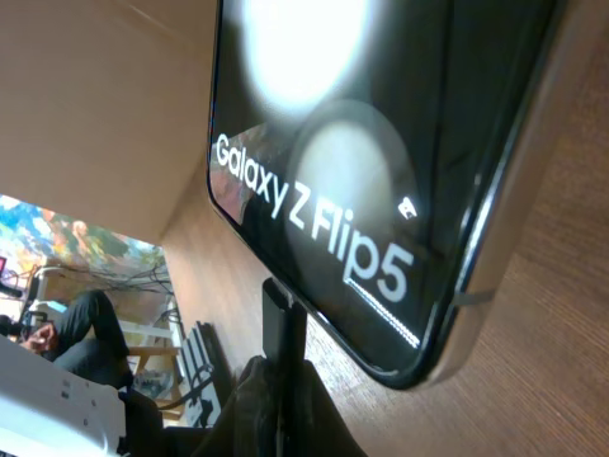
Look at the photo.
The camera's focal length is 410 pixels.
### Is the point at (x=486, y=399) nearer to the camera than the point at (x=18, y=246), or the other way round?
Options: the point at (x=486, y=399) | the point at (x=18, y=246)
the point at (x=486, y=399)

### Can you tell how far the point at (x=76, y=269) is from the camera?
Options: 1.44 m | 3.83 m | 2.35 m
2.35 m

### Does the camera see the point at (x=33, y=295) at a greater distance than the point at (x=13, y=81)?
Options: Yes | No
Yes

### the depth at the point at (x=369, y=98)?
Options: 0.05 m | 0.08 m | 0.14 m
0.05 m

